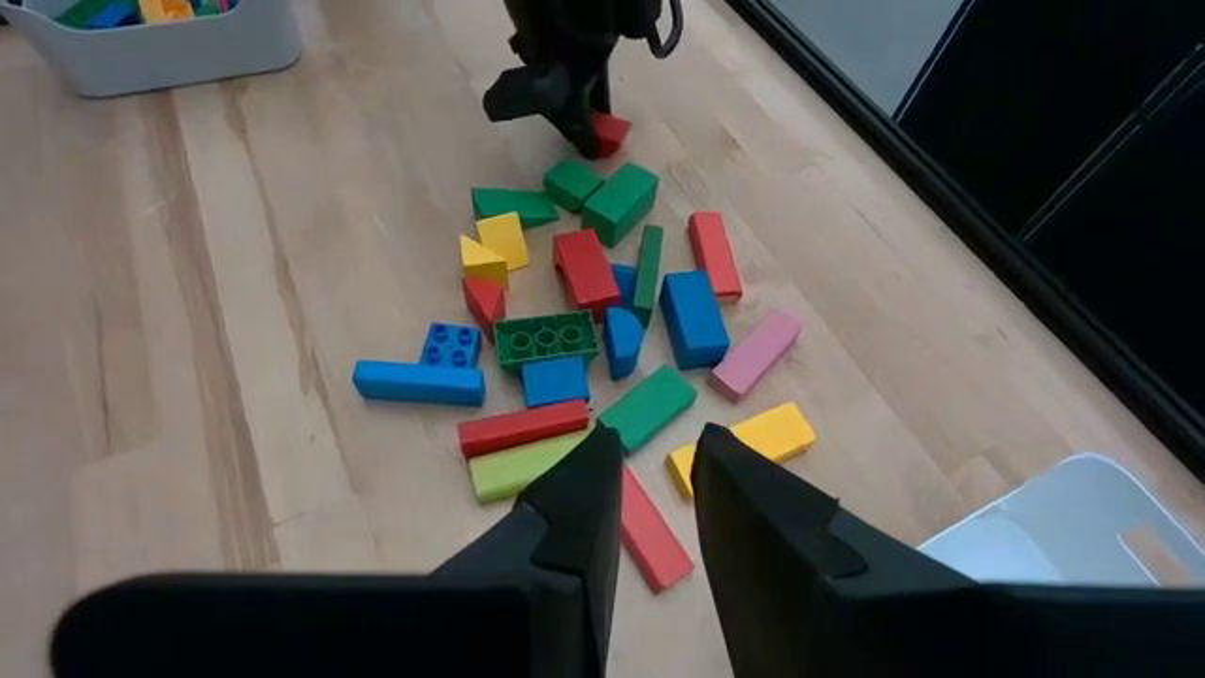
(1) Measuring how far the long green block @ x=509, y=469 is from the pink bar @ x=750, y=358, with the tape's end hooked on the long green block @ x=509, y=469, which way does the tape run across the photo: left or right?
A) right B) left
Solution: A)
(2) For a loop over y counting down from height-1 in top-left-origin pixel coordinates, which is reached first, the long green block @ x=509, y=469 or the pink bar?
A) the long green block B) the pink bar
Solution: A)
(3) If the long green block @ x=509, y=469 had been mistakenly moved to exactly where the pink bar is, which way would it need to go back in the image, left or right?
A) right B) left
Solution: B)
(4) If you crop this photo a little at a time from the bottom edge, which of the long green block @ x=509, y=469 or the stray blue block @ x=691, y=313 gets cut off first?
A) the long green block B) the stray blue block
Solution: A)
